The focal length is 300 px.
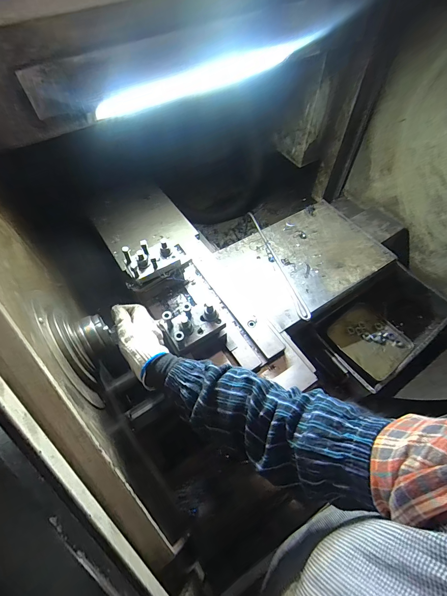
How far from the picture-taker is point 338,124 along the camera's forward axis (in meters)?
0.91

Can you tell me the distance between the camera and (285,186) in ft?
3.77

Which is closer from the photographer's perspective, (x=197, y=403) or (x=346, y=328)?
(x=197, y=403)

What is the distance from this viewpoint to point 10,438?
191 millimetres

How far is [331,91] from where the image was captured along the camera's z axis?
826mm

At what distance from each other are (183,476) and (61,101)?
2.667 ft

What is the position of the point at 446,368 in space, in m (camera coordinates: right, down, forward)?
(0.532, 0.167, 0.705)

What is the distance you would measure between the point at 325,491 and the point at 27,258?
592 mm

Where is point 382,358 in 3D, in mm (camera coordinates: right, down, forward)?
(421, 160, 783)

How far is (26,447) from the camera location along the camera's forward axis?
7.98 inches

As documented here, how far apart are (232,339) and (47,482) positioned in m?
0.40

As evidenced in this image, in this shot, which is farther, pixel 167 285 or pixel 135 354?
pixel 167 285

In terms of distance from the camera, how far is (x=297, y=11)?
59.7 centimetres

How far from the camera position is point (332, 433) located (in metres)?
0.28

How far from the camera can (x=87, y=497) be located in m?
0.24

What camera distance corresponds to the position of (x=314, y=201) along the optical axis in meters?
1.16

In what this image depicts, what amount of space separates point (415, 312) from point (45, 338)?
1014 mm

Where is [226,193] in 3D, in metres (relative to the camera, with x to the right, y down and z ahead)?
(0.013, -0.410, 1.157)

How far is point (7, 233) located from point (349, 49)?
0.86 m

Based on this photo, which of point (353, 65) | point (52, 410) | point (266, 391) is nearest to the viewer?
point (52, 410)

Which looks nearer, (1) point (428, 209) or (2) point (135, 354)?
(2) point (135, 354)

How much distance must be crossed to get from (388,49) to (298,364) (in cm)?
79.4

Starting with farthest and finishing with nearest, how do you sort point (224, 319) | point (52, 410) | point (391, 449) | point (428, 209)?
1. point (428, 209)
2. point (224, 319)
3. point (52, 410)
4. point (391, 449)
